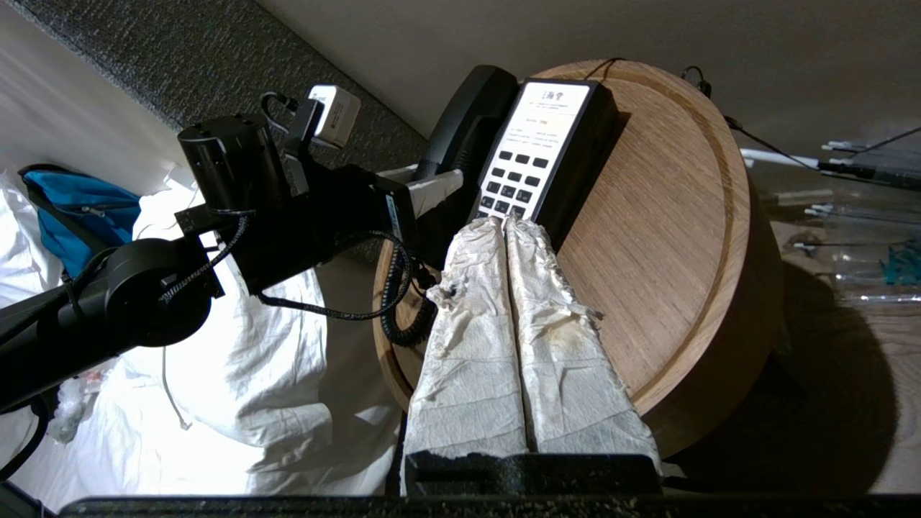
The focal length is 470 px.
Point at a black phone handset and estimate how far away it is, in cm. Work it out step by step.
Location: (475, 114)
Edge pixels: (427, 150), (480, 173)
Apparent size = sqrt((480 - 427)^2 + (173 - 150)^2) = 58 px
True size: about 5.7 cm
Depth = focal length * true size / apparent size = 470 * 5.7 / 58 = 46.2 cm
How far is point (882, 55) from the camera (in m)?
0.485
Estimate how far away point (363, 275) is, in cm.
76.4
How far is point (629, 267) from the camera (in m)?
0.372
